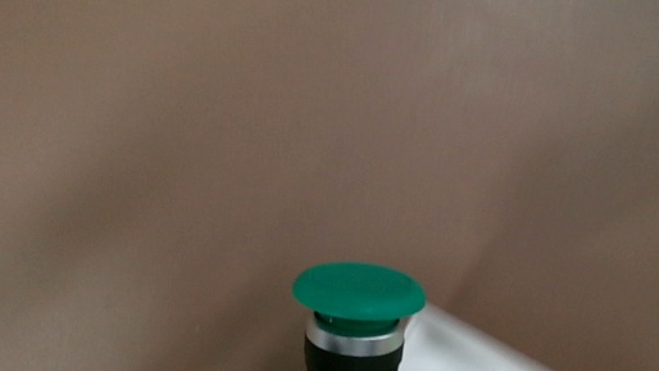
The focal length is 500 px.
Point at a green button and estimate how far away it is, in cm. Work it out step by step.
Position in the image: (359, 298)
Endpoints: (298, 299), (425, 299)
Span in pixels = 425 - 298 = 127 px
True span ~ 3.7 cm
Depth = focal length * true span / span in pixels = 500 * 3.7 / 127 = 14.6 cm
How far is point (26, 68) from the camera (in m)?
0.313
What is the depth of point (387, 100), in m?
0.301
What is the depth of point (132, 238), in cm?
32.5
